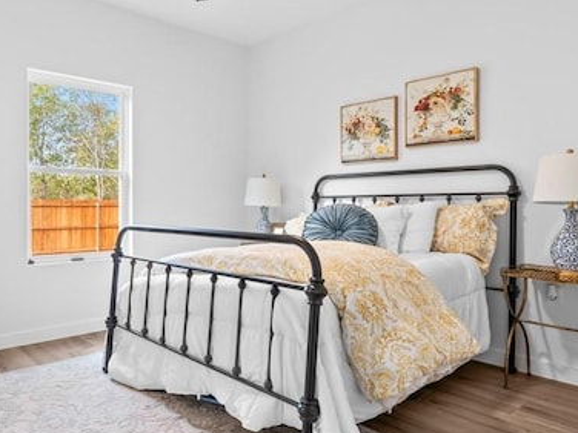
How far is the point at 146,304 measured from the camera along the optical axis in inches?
95.7

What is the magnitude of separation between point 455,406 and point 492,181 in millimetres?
1489

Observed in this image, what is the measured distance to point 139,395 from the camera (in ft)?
7.78

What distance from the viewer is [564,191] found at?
8.72 ft

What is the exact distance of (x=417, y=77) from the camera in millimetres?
3649

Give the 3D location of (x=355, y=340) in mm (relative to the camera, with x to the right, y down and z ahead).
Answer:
(246, 478, 1875)

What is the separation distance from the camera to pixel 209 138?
14.7 ft

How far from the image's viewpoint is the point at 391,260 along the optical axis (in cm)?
235

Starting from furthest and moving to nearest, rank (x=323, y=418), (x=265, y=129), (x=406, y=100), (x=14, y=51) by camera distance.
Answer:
(x=265, y=129) > (x=406, y=100) > (x=14, y=51) > (x=323, y=418)

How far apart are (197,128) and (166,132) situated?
1.20 feet

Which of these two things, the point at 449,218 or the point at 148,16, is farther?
the point at 148,16

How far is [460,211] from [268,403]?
1.97 m

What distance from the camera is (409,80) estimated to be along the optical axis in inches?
145

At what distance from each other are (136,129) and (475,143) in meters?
2.59

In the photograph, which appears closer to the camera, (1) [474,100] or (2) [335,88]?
(1) [474,100]

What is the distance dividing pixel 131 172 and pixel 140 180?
4.1 inches

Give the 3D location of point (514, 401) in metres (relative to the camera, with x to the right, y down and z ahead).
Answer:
(1.17, 0.98, 2.72)

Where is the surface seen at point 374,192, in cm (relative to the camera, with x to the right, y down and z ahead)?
(65, -19, 390)

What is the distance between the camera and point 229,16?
13.2 ft

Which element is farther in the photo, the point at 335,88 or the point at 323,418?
the point at 335,88

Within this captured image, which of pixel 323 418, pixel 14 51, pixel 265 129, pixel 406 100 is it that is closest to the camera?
pixel 323 418

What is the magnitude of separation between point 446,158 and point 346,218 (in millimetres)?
878

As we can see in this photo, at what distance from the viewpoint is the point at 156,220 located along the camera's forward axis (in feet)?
13.2
